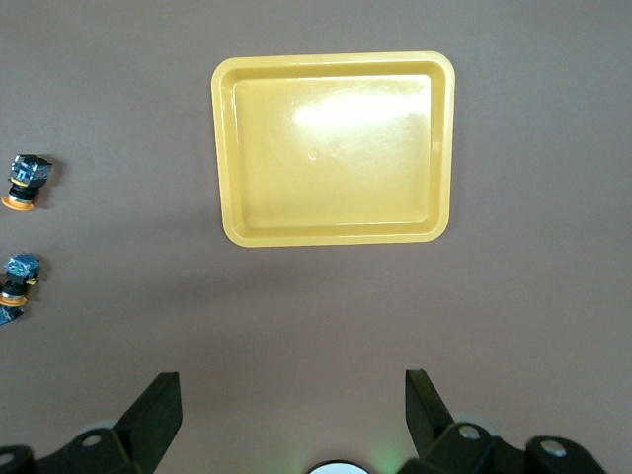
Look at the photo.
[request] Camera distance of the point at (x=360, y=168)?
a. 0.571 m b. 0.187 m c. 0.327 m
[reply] a.
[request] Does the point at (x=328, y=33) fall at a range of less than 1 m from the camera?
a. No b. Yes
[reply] b.
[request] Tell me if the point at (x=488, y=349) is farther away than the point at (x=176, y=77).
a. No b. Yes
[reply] b.
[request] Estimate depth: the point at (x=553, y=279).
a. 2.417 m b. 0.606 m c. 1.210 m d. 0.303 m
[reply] b.
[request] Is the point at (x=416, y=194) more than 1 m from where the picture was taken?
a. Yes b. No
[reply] b.
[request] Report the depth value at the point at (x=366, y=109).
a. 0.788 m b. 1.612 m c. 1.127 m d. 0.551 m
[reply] d.
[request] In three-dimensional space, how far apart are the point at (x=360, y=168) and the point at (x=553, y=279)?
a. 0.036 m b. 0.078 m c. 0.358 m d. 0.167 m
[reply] c.
